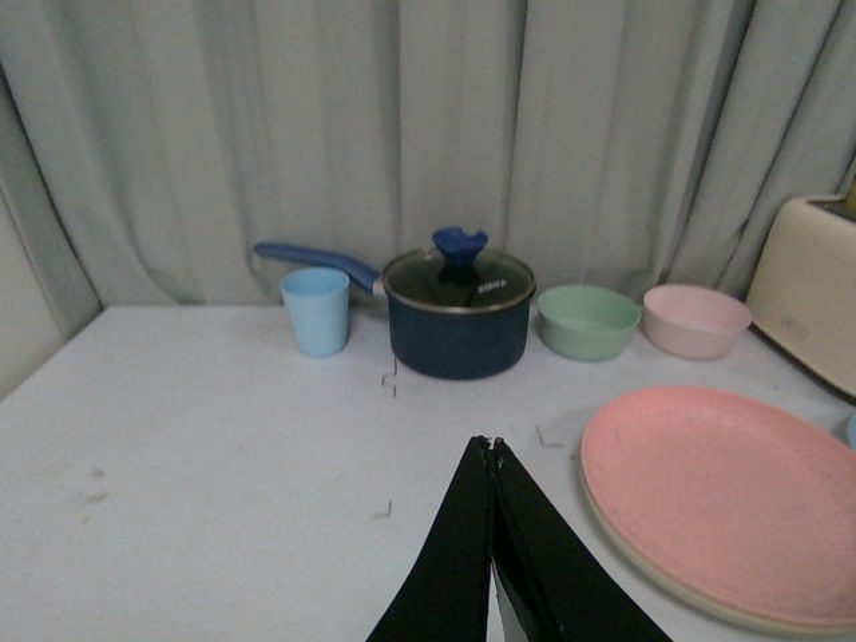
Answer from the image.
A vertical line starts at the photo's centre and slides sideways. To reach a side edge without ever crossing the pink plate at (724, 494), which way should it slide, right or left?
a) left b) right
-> a
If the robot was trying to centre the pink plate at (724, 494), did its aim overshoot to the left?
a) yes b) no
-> a
